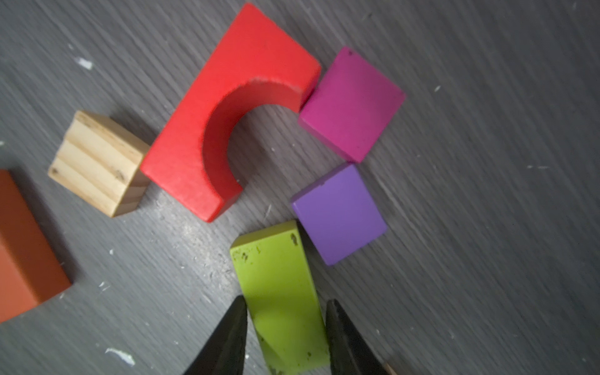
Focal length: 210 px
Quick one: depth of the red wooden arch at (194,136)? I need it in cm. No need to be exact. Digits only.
7
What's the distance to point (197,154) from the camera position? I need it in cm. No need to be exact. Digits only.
7
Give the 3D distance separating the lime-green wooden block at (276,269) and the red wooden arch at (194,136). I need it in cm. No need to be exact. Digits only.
6
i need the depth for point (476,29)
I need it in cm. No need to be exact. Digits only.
9
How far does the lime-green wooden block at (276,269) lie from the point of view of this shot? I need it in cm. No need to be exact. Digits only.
9
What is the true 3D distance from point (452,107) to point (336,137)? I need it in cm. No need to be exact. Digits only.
6
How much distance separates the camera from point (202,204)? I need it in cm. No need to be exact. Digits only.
7
